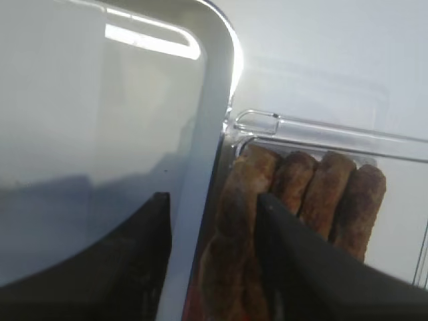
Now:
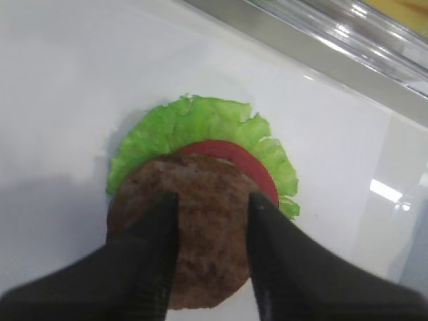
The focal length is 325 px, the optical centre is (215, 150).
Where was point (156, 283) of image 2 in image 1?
on the gripper
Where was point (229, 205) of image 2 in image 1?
moved
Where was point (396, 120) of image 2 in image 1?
[117, 22]
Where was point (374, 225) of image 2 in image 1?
[118, 174]
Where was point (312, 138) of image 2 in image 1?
out of view
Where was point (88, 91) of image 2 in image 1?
out of view
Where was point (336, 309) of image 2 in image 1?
on the gripper
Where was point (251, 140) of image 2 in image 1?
out of view
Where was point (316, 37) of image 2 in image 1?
out of view
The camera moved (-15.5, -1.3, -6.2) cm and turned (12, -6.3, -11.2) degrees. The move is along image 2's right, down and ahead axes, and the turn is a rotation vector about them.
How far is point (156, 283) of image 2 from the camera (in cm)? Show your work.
Same point in image 1: it moves with the camera, so can't triangulate
Estimated depth ≈ 8.2 cm
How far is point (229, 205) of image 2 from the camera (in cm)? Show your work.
Same point in image 1: it moved, so can't triangulate
Estimated depth ≈ 14.4 cm
